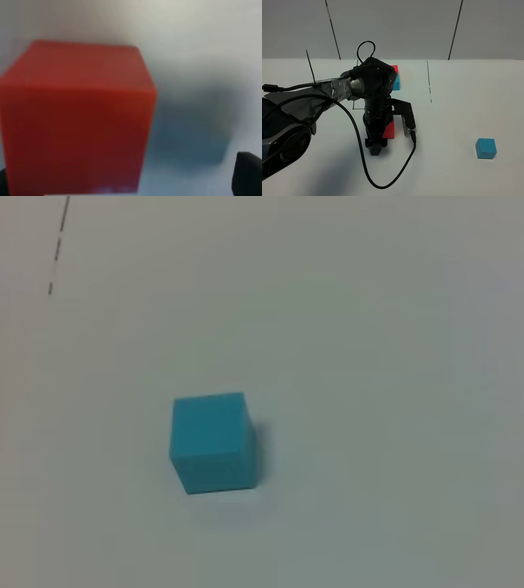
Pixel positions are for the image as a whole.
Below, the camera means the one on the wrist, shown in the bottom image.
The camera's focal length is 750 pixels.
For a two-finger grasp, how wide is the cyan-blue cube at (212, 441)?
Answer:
around 5.1cm
